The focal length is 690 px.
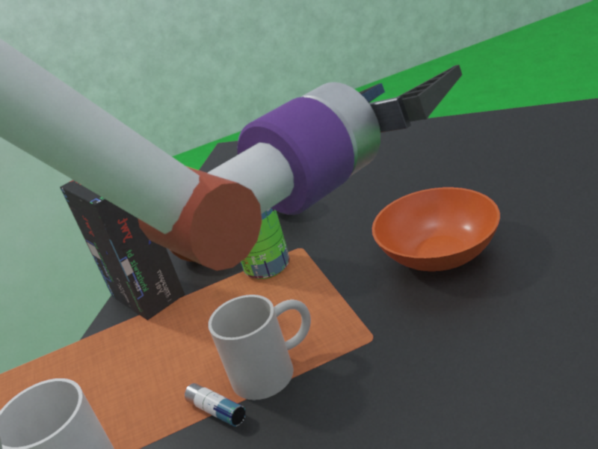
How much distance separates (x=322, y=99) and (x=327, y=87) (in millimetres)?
20

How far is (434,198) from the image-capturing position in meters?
0.89

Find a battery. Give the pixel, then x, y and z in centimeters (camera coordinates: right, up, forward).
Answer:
(215,404), at (-8.3, -17.9, 68.9)

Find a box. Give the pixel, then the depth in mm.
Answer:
(124, 253), 824 mm

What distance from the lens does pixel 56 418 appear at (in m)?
0.66

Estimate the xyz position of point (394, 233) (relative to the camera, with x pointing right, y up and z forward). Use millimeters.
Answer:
(120, -12, 869)

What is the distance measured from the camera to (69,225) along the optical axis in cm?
143.1

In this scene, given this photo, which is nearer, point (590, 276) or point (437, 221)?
point (590, 276)

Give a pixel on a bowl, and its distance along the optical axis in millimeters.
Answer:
(436,227), 880 millimeters

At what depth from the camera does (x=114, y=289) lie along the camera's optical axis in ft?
2.99

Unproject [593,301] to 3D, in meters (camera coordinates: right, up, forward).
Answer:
(0.304, -0.079, 0.714)

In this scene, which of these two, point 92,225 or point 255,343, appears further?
point 92,225

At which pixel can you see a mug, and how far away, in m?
(259, 350), 0.678 m

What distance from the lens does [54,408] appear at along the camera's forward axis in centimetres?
65.3

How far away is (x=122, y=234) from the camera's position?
816mm

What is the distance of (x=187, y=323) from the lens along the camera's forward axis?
2.779 feet

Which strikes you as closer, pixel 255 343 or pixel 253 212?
pixel 253 212

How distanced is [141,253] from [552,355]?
0.48 m

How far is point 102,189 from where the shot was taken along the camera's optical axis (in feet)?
1.31

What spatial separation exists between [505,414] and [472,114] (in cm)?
64.4

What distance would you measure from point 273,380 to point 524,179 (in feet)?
1.53
